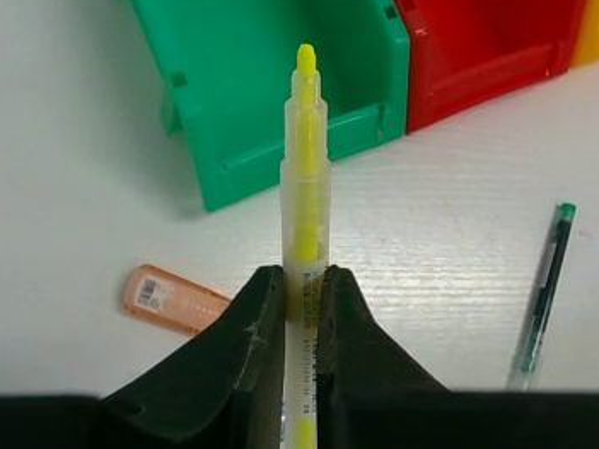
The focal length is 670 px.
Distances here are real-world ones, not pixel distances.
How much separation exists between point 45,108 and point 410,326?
0.23m

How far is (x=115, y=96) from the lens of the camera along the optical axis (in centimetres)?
36.8

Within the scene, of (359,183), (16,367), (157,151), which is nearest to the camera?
(16,367)

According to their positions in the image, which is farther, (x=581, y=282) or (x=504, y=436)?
(x=581, y=282)

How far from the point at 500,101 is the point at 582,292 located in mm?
132

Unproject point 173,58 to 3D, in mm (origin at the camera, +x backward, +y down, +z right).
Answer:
(-297, -74, -56)

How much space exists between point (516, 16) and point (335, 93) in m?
0.13

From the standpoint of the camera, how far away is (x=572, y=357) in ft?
1.33

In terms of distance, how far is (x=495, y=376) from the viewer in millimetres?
393

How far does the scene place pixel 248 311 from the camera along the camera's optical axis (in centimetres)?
11.5

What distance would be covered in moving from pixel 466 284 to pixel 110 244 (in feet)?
0.68

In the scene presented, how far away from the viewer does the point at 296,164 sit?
0.13m

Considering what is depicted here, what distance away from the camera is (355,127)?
35.4cm

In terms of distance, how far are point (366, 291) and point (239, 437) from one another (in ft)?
1.02

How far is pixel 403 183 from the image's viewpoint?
0.40 m

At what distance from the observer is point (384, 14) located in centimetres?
32.5

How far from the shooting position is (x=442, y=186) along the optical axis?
1.327 ft

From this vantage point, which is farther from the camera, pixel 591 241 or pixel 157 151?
pixel 591 241

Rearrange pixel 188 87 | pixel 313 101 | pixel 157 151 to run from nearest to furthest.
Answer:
1. pixel 313 101
2. pixel 188 87
3. pixel 157 151

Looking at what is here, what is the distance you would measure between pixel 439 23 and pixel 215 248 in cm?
20.1

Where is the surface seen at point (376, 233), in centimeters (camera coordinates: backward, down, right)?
(-39.0, 0.5, 4.5)

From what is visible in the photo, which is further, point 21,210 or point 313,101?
point 21,210

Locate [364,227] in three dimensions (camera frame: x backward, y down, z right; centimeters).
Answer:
(-38.9, 0.2, 3.8)
